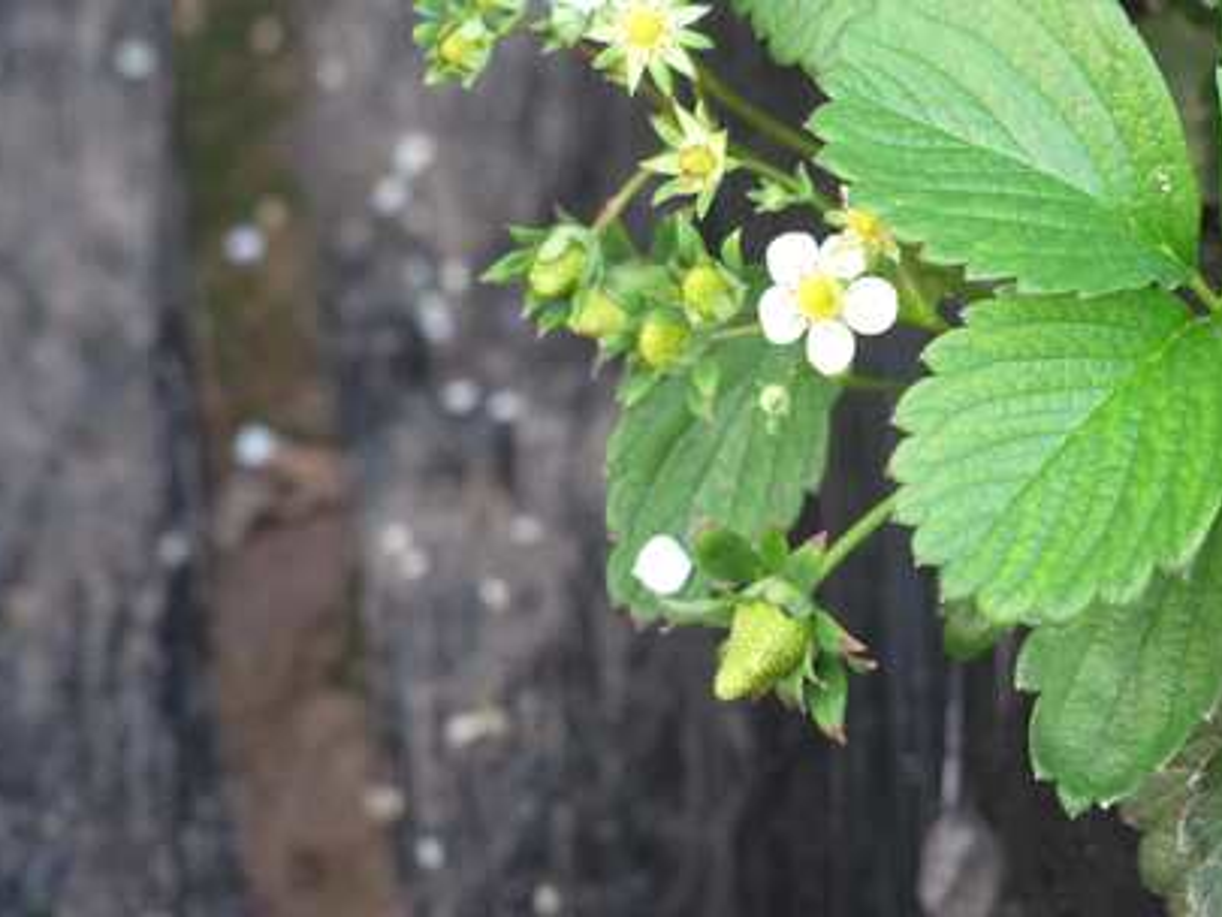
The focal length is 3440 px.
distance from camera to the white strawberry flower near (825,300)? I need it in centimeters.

61.2 centimeters

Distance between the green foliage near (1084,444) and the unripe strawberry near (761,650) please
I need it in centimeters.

6.5 centimeters

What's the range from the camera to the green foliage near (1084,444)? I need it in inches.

22.9 inches

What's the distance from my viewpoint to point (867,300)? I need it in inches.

24.1 inches

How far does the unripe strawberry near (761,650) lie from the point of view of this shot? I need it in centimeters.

58.9 centimeters

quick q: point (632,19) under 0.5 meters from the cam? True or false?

false

